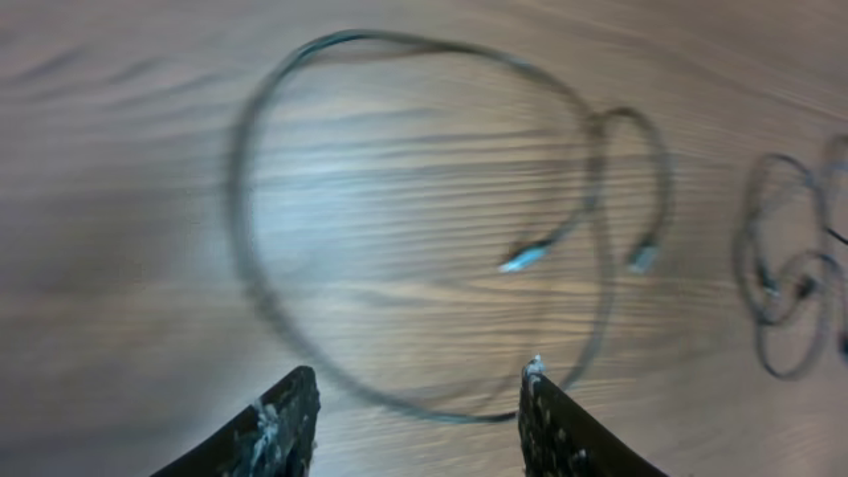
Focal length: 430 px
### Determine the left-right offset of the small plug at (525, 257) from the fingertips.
Right: 77 millimeters

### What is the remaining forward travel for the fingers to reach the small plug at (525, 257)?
220 millimeters

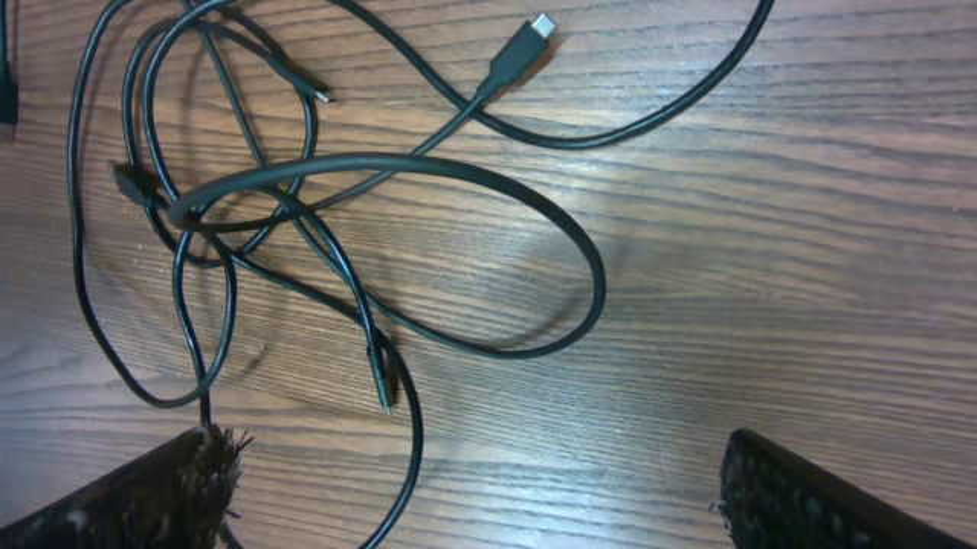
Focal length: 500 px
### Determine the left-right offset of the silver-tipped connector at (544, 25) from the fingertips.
Right: 23 millimeters

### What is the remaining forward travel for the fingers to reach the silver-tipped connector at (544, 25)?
145 millimeters

